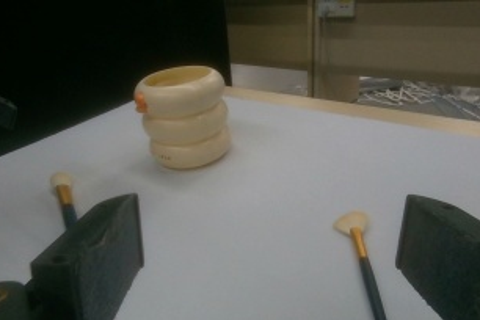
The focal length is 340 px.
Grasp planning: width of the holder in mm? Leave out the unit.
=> 94
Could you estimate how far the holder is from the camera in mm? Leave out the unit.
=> 370
